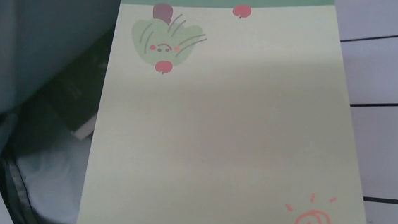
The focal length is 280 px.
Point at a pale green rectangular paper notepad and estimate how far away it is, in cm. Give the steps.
Position in the image: (220, 140)
Endpoints: (91, 146), (354, 146)
Size in the image = 354 − 91 = 263 px
True size ≈ 8.6 cm
Distance = focal length × true size / size in the image = 280 × 8.6 / 263 = 9.2 cm
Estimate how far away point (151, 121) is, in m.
0.095
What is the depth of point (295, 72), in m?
0.100
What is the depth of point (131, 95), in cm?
9.9
